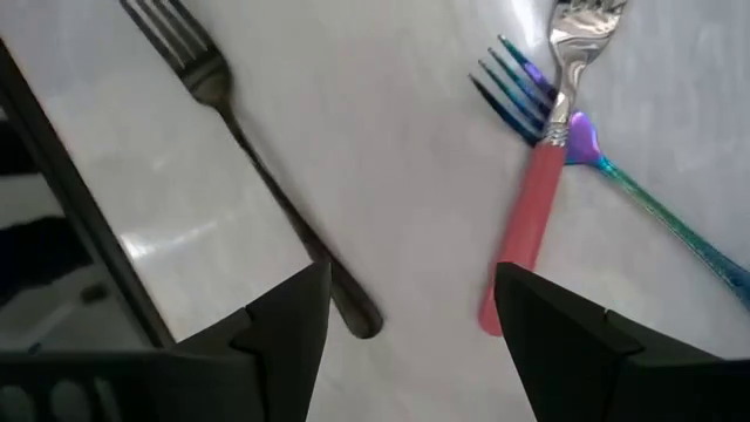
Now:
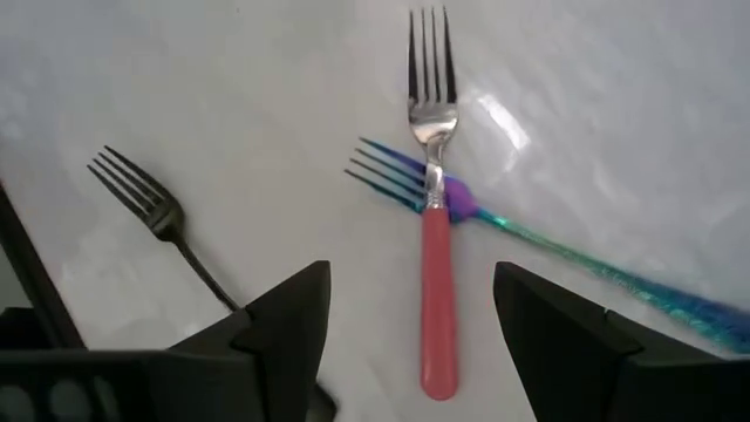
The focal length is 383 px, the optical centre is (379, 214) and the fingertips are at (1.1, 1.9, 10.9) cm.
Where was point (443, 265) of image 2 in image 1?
[541, 209]
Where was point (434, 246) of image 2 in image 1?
[536, 187]
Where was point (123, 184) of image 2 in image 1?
[154, 19]
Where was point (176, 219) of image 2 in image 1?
[222, 84]
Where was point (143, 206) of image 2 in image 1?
[179, 54]
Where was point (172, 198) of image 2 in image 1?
[219, 52]
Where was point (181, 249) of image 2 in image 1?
[225, 118]
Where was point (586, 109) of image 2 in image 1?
out of view
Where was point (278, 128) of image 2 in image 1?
out of view
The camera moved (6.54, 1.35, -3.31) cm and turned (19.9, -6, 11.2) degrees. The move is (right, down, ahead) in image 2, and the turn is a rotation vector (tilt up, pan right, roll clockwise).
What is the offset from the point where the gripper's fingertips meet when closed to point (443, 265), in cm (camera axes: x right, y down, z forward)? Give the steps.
Same point in image 1: (541, 209)
Lens distortion: small
Corrected for the turn = (541, 209) rotated by (-19.9, 6, -11.2) degrees = (608, 310)
Parallax in x = 608 − 443 = 165 px
Pixels from centre = 608 − 379 = 229 px
Depth = (focal length × move right − pixels from centre × move ahead) / parallax = (383 × 6.54 − 229 × (-3.31)) / 165 = (2504.82 − (-757.99)) / 165 = 3262.81 / 165 = 19.8 cm
Right of the camera = (x − centre x) × depth / focal length = (443 − 379) × 19.8 / 383 = 3.3 cm
Down from the camera = (y − centre y) × depth / focal length = (265 − 214) × 19.8 / 383 = 2.6 cm
From the fingertips = (right, down, depth) − fingertips = (3.3, 2.6, 19.8) − (1.1, 1.9, 10.9) = (2.2, 0.7, 8.9) cm
Between the fingers? no
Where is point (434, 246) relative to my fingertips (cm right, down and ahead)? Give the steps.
Same point in image 1: (536, 187)
Lens distortion: small
Corrected for the turn = (536, 187) rotated by (-19.9, 6, -11.2) degrees = (594, 287)
Parallax in x = 594 − 434 = 160 px
Pixels from centre = 594 − 379 = 215 px
Depth = (focal length × move right − pixels from centre × move ahead) / parallax = (383 × 6.54 − 215 × (-3.31)) / 160 = (2504.82 − (-711.65)) / 160 = 3216.47 / 160 = 20.1 cm
Right of the camera = (x − centre x) × depth / focal length = (434 − 379) × 20.1 / 383 = 2.9 cm
Down from the camera = (y − centre y) × depth / focal length = (246 − 214) × 20.1 / 383 = 1.7 cm
From the fingertips = (right, down, depth) − fingertips = (2.9, 1.7, 20.1) − (1.1, 1.9, 10.9) = (1.8, -0.2, 9.2) cm
Between the fingers? no
